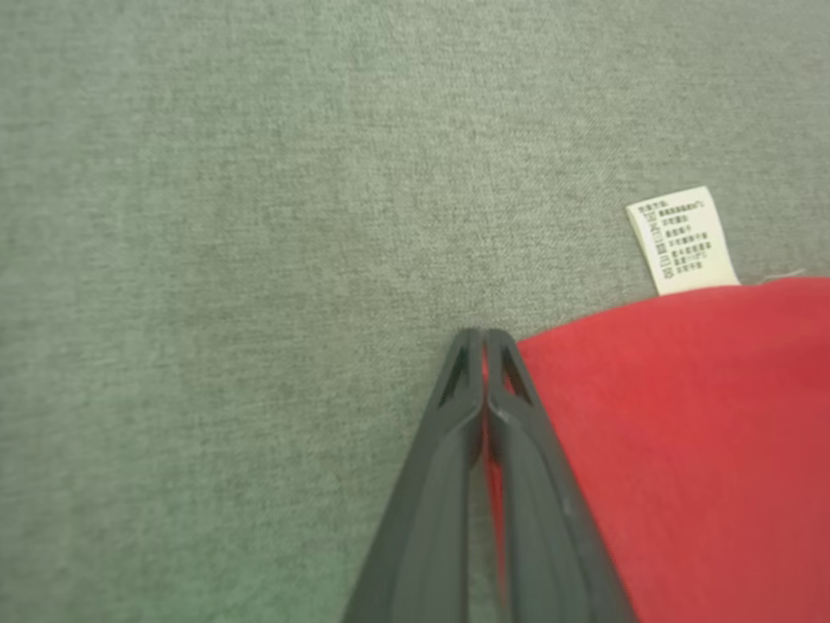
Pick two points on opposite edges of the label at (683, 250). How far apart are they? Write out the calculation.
Physical span ≈ 2.9 cm
Opposite edges: (666, 195), (696, 288)
Span in the image = √((696 - 666)² + (288 - 195)²) = 98 px
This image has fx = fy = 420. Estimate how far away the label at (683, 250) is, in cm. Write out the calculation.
Distance = focal length · physical span / span in the image = 420 · 2.9 / 98 = 12.4 cm
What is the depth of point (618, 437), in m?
0.102
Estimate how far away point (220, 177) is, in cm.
9.1
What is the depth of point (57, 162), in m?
0.084
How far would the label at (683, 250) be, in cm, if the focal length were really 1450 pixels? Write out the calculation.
Distance = focal length · physical span / span in the image = 1450 · 2.9 / 98 = 42.9 cm
